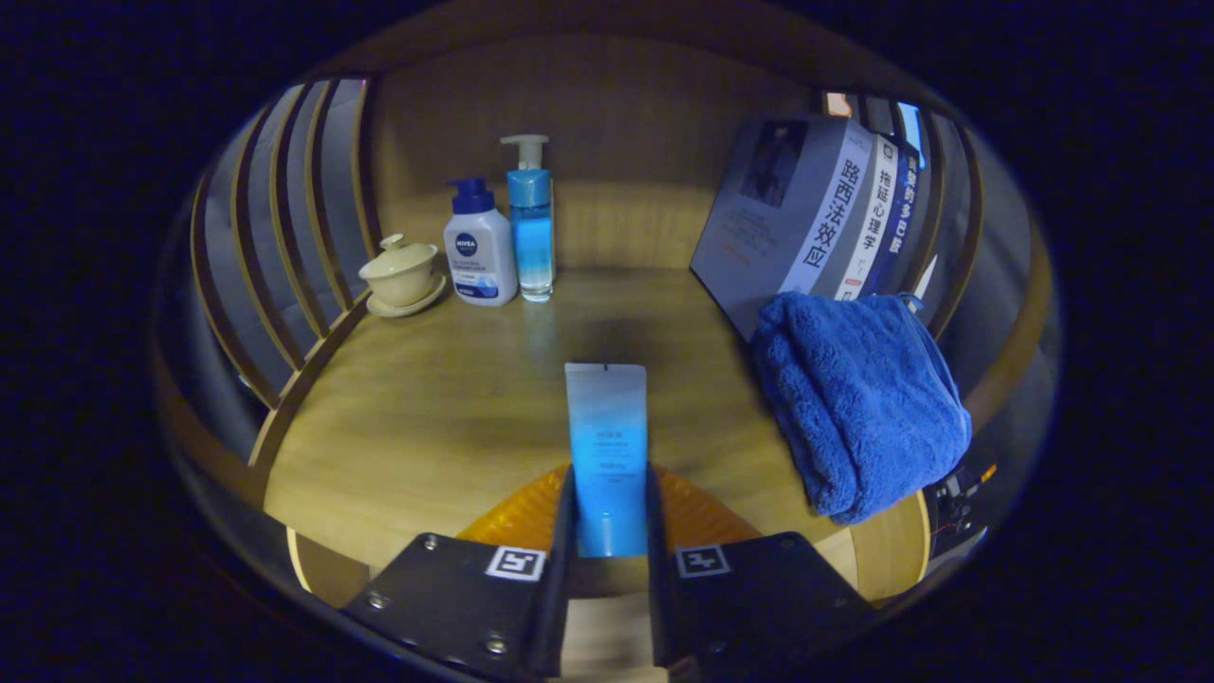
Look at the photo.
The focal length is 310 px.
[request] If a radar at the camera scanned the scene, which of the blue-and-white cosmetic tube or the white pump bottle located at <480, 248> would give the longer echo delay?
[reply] The white pump bottle
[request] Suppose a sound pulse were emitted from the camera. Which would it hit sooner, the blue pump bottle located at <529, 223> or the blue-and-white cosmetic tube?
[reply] The blue-and-white cosmetic tube
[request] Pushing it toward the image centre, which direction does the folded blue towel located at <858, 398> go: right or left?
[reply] Left
